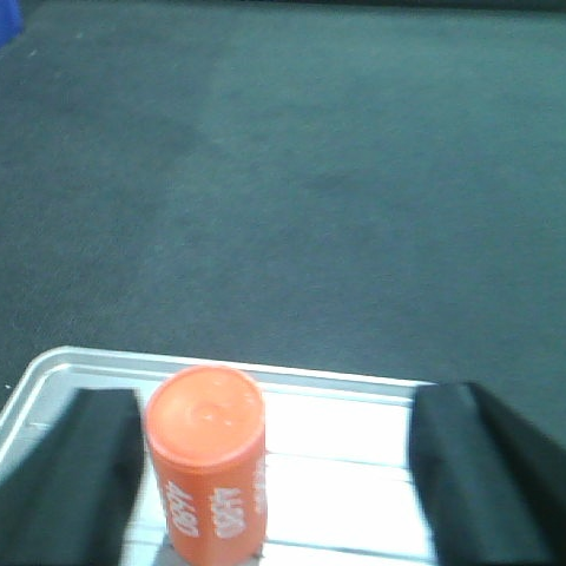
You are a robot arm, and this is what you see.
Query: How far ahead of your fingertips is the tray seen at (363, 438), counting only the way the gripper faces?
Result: That'd be 5.6 inches.
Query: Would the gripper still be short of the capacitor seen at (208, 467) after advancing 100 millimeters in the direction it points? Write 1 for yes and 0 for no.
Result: 0
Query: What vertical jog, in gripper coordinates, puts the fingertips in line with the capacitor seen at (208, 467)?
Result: Shift 2.6 inches down.
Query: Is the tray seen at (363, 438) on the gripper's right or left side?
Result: Confirmed: right.
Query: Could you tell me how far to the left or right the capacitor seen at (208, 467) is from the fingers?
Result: Looks like 0.8 inches left.
